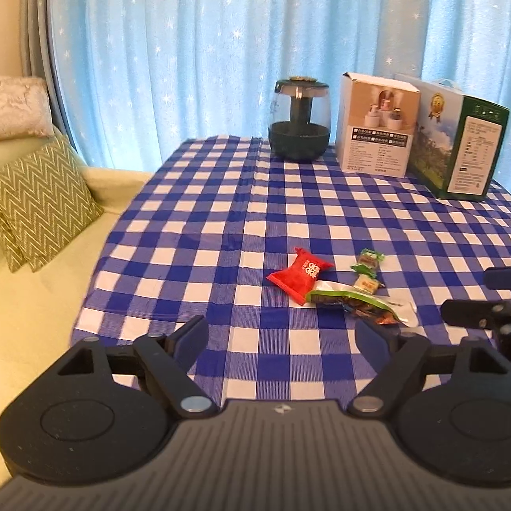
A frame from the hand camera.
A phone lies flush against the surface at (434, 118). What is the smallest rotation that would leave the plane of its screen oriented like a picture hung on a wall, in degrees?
2
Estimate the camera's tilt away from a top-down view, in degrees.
48
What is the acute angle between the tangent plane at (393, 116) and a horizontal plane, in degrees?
88
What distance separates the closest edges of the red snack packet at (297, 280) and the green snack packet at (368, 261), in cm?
3
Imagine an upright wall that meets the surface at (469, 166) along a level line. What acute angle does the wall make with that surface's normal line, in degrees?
89
